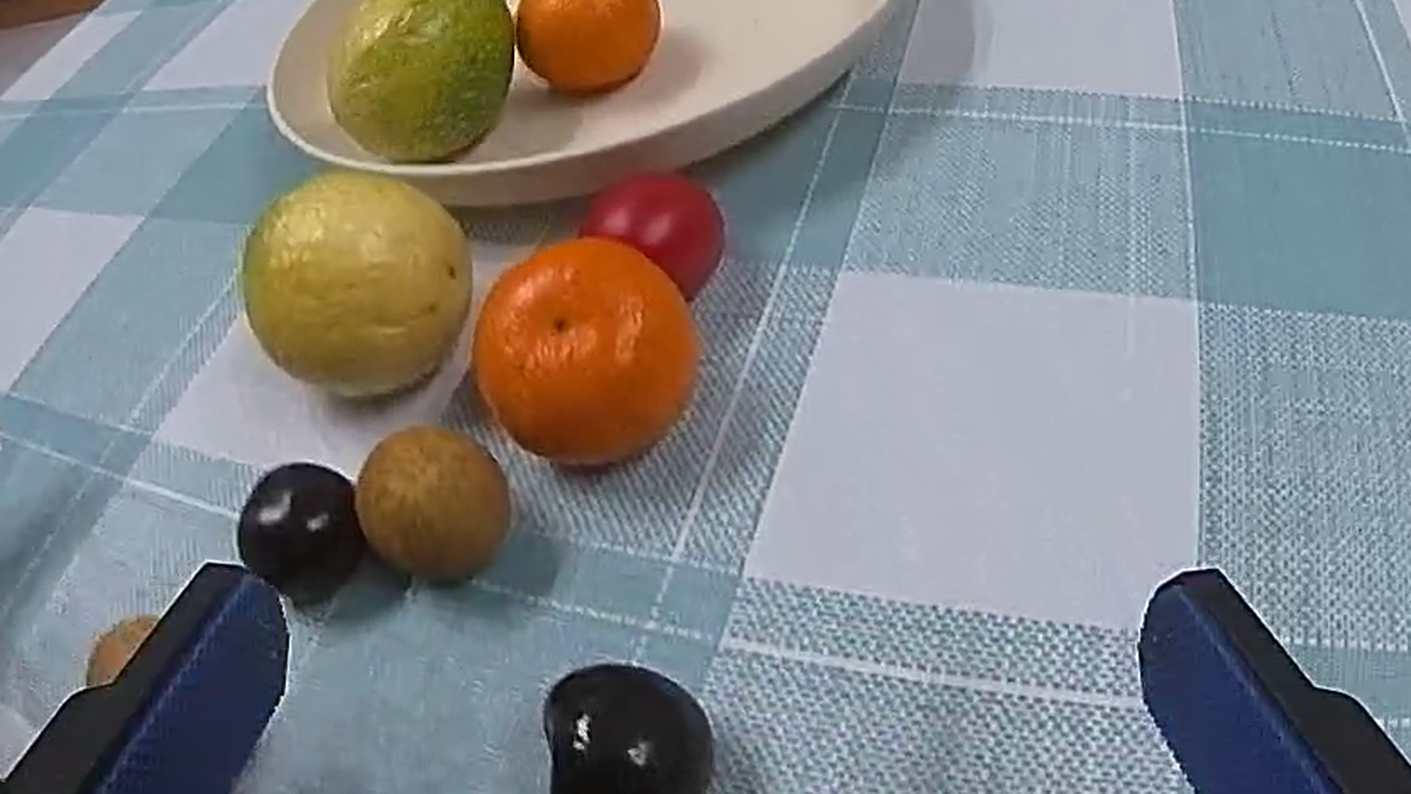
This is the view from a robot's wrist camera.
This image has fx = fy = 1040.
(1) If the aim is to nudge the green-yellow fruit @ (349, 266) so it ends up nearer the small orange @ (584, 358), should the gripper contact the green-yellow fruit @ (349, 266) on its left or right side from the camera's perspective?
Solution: left
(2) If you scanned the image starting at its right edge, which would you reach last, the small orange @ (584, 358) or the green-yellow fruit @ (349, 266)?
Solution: the green-yellow fruit
